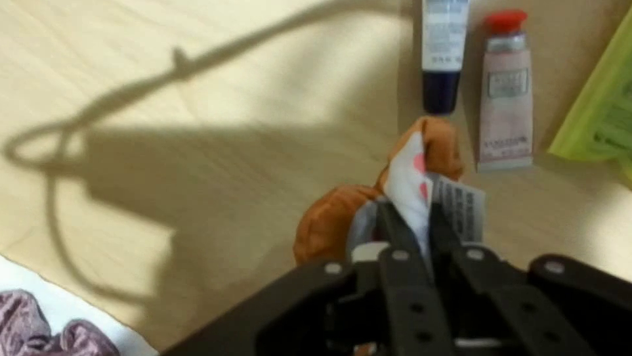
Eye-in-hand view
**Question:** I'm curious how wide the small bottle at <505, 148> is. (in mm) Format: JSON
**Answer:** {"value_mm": 23}

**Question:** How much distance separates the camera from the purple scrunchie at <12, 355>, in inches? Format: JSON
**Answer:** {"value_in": 11}

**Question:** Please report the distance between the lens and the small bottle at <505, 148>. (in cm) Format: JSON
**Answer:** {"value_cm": 24}

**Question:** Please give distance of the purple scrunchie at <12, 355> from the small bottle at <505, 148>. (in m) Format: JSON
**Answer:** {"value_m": 0.31}

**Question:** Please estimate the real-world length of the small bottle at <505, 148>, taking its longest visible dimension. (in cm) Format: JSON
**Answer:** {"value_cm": 8}

